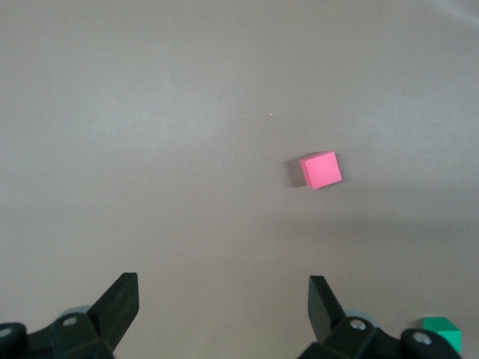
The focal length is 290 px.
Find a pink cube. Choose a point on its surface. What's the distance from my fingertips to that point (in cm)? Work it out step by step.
Where the fingertips would meet: pixel (223, 292), depth ≈ 16.4 cm
Pink cube: pixel (319, 167), depth ≈ 56.8 cm
Ahead = object depth - fingertip depth = 56.8 - 16.4 = 40.4 cm
Right of the fingertips ≈ 16.3 cm
Down from the fingertips ≈ -9.1 cm
Straight-line distance = sqrt(ahead^2 + right^2 + down^2) = sqrt(40.4^2 + 16.3^2 + (-9.1)^2) = 44.5 cm
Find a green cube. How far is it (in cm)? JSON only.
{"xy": [441, 325], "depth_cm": 62.9}
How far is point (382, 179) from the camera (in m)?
0.621
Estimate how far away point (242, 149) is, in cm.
62.4
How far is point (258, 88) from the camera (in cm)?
60.8
